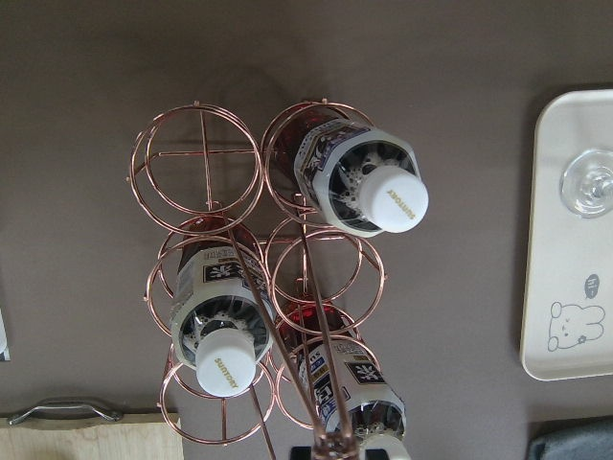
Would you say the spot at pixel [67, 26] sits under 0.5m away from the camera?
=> Yes.
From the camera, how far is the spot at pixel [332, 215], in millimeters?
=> About 259mm from the camera.
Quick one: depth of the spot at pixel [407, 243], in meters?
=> The spot at pixel [407, 243] sits about 0.451m away.
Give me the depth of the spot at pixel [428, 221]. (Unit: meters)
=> The spot at pixel [428, 221] sits about 0.446m away.
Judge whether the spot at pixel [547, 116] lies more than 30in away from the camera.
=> No.
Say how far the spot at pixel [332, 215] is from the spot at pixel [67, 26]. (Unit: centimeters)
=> 30.0cm
